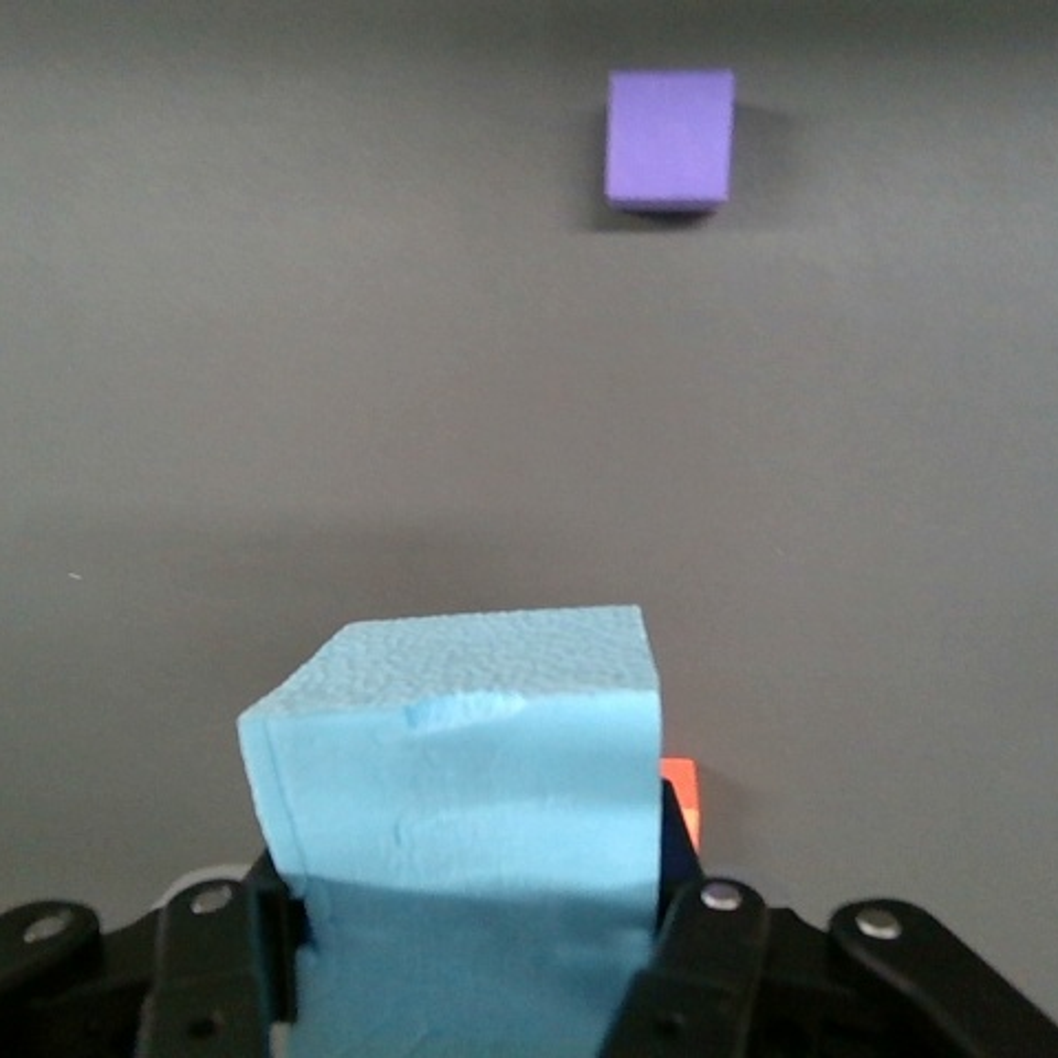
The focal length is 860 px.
the blue block at (459, 827) or the purple block at (668, 139) nearer to camera
Answer:
The blue block
Would the purple block at (668, 139) make it through a 6 inches-wide passage?
Answer:
Yes
